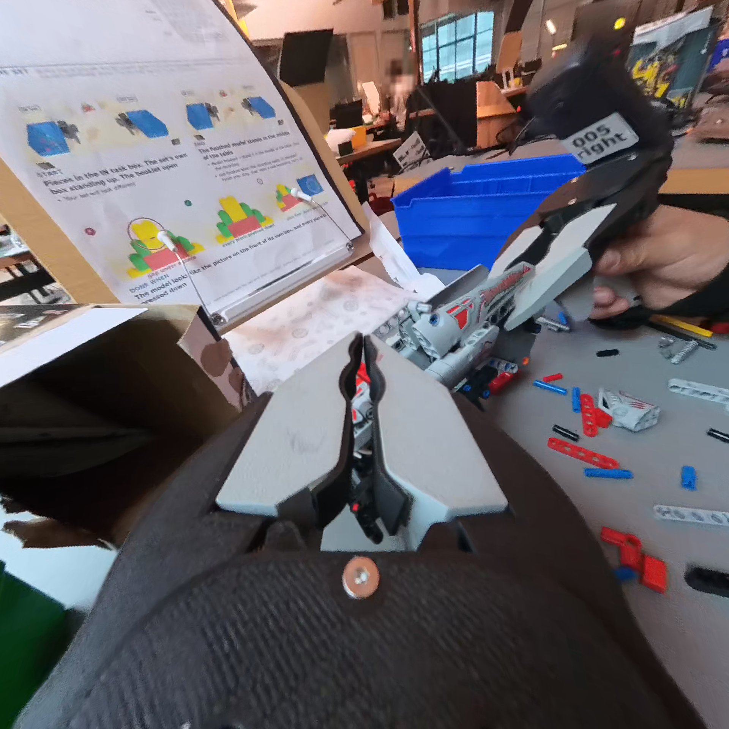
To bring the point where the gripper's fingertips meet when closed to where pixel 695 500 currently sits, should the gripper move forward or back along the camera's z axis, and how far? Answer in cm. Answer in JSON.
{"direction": "forward", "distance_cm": 2.1}

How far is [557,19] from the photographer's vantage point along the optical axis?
457.1 centimetres

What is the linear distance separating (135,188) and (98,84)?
3.70 inches

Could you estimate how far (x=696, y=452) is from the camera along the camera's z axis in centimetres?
19.3

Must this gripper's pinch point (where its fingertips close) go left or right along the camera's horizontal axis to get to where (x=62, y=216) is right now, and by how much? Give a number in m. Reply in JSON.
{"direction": "left", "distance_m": 0.240}

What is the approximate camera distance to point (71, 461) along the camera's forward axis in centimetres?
23.1

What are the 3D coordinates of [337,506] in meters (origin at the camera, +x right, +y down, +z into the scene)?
(-0.007, 0.035, 0.075)

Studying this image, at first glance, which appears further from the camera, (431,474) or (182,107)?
(182,107)

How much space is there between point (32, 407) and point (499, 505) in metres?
0.330

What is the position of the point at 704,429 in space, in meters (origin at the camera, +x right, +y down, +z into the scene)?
(0.227, 0.043, 0.204)

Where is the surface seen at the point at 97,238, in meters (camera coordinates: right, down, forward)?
(-0.223, -0.106, 0.256)

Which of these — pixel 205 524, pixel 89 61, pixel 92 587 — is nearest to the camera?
pixel 205 524

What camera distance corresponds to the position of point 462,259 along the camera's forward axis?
43.6cm

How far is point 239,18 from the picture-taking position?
190.28 inches

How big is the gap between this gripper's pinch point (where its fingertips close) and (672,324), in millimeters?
316

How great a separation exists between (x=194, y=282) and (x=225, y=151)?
15.4cm

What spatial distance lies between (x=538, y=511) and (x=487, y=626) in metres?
0.027

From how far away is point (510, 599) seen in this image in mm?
47

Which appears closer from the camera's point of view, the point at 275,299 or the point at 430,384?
the point at 430,384

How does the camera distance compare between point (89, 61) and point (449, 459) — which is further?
point (89, 61)

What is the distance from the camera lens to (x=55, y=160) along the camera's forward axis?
24.5 cm

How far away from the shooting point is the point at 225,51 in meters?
0.345

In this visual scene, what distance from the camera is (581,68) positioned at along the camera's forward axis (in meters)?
0.183

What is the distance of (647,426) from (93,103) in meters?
0.509

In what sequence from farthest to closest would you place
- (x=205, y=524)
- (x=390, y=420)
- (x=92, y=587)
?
(x=92, y=587), (x=390, y=420), (x=205, y=524)

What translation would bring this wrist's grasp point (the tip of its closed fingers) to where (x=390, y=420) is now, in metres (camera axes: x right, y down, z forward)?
(0.007, 0.031, -0.067)

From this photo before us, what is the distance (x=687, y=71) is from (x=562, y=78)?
687mm
